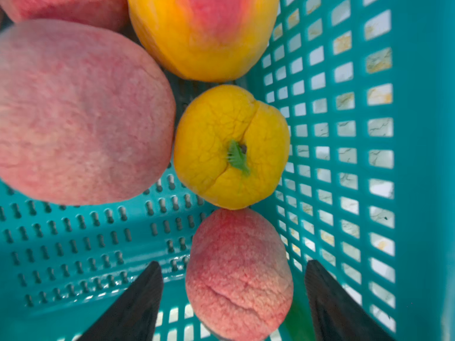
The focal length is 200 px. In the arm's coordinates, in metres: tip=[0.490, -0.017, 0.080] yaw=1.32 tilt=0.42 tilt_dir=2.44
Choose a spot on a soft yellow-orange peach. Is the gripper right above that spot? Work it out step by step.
Soft yellow-orange peach: pixel (204, 27)
Going straight down, the gripper lands at: (225, 258)
Gap right in the image ≈ -0.012 m
Gap up in the image ≈ 0.100 m
Image right, in the arm's axes = (cos(yaw), sin(yaw)) = (cos(1.32), sin(1.32)) = (0.248, 0.969)
Image up, in the arm's axes = (-sin(yaw), cos(yaw)) = (-0.969, 0.248)
Move = gap right × image right + gap up × image up = -0.012 × (0.248, 0.969) + 0.100 × (-0.969, 0.248) = (-0.100, 0.013) m
Target = tip + move = (0.490, -0.017) + (-0.100, 0.013) = (0.390, -0.004) m
Length of the move = √((-0.100)² + 0.013²) = 0.101 m
Lined up (within 0.02 m)? 0.101 ≥ 0.02, so no
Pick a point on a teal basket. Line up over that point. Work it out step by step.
Teal basket: pixel (370, 69)
Going straight down, the gripper lands at: (225, 258)
Gap right in the image ≈ 0.050 m
Gap up in the image ≈ 0.084 m
Image right, in the arm's axes = (cos(yaw), sin(yaw)) = (cos(1.32), sin(1.32)) = (0.248, 0.969)
Image up, in the arm's axes = (-sin(yaw), cos(yaw)) = (-0.969, 0.248)
Move = gap right × image right + gap up × image up = 0.050 × (0.248, 0.969) + 0.084 × (-0.969, 0.248) = (-0.069, 0.069) m
Target = tip + move = (0.490, -0.017) + (-0.069, 0.069) = (0.421, 0.052) m
Length of the move = √((-0.069)² + 0.069²) = 0.098 m
Lined up to begin with (within 0.02 m)? 0.098 ≥ 0.02, so no
